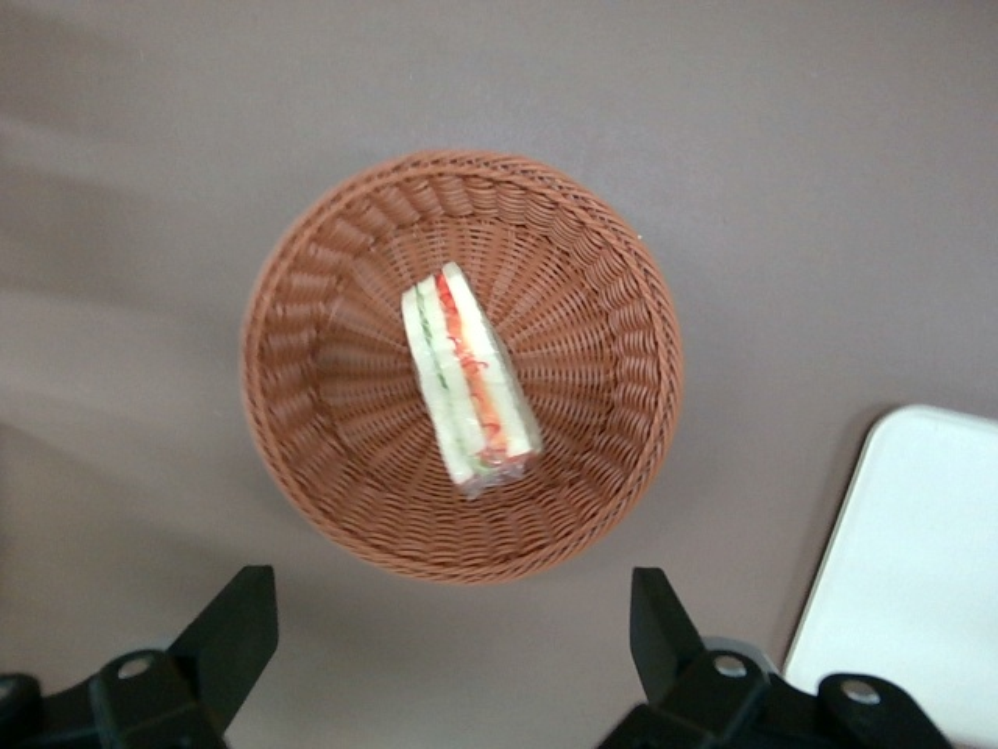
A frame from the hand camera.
Input: According to the camera on the gripper, do we move up or down to point at the basket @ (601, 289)? Tell me briefly.
Output: I'd say up.
Input: To grab the basket, do I steer left or right? Tell me briefly.
Output: From what I can see, right.
Input: Is the arm lined up on the sandwich, give or take 0.9 cm?
Output: no
